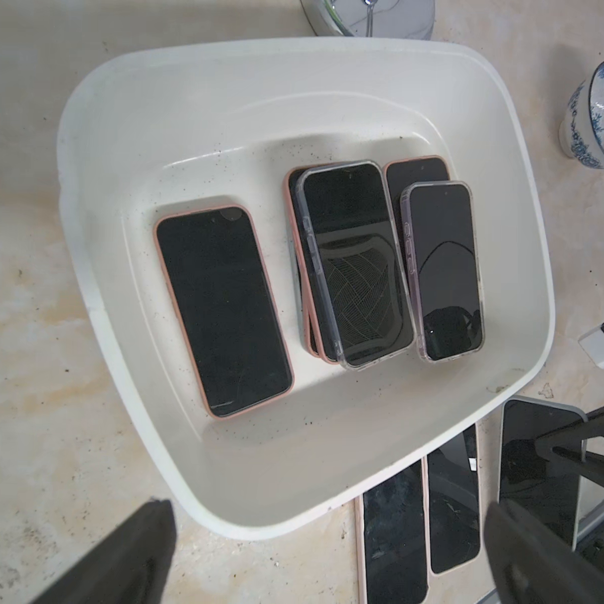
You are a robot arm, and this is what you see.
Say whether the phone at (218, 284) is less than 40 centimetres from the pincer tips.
yes
